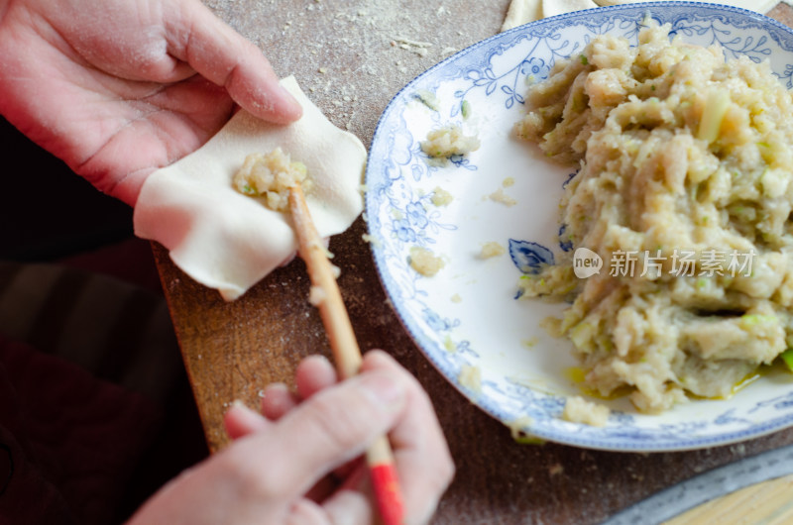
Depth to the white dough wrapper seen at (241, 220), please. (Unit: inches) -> Approx. 11.8 inches
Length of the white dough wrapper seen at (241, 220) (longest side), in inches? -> Approx. 3.3 inches
